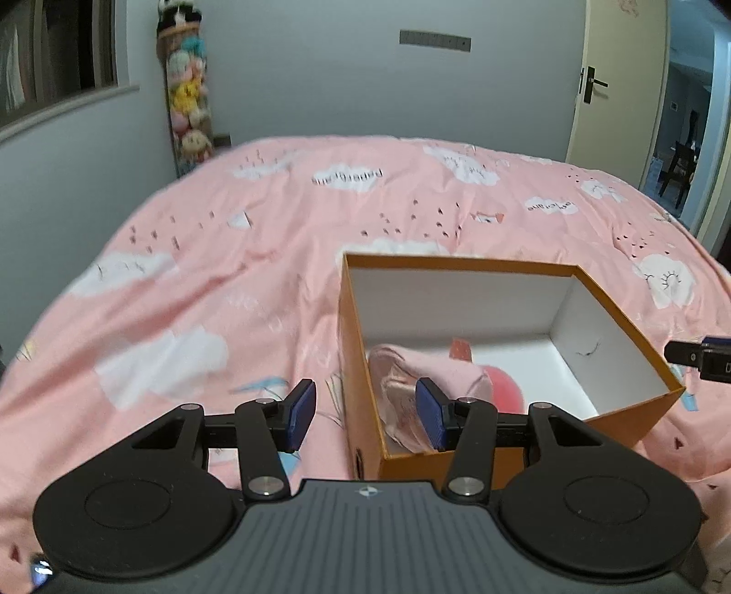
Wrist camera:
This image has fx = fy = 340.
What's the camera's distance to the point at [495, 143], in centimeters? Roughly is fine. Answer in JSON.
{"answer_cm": 190}
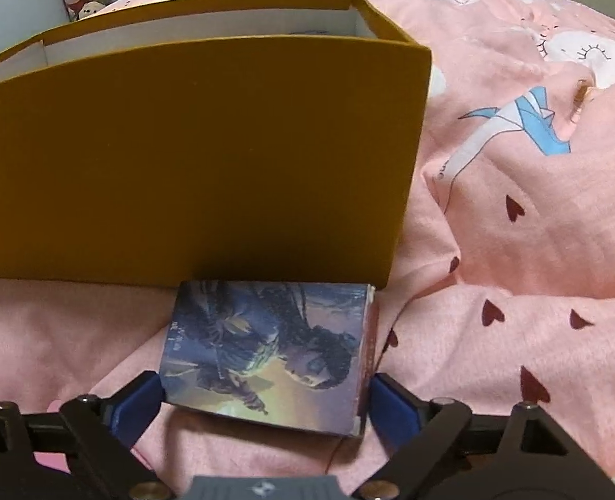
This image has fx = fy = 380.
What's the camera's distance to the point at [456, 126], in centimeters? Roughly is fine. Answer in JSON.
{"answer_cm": 24}
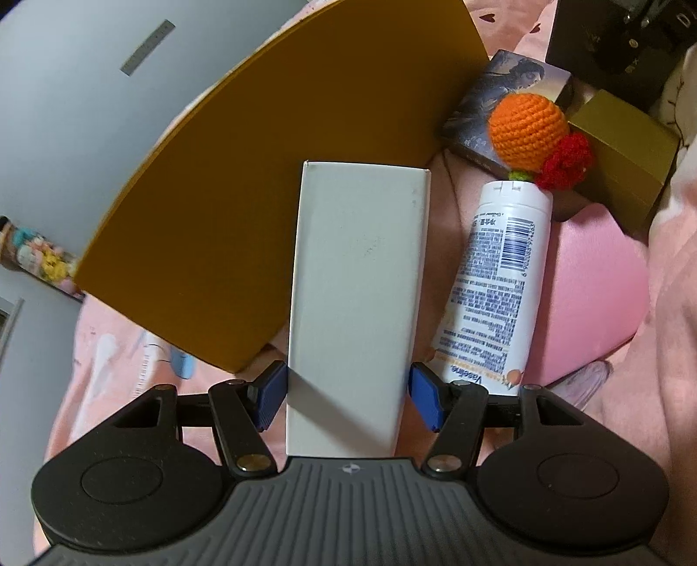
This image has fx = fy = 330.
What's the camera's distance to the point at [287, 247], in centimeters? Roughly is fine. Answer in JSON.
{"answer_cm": 19}
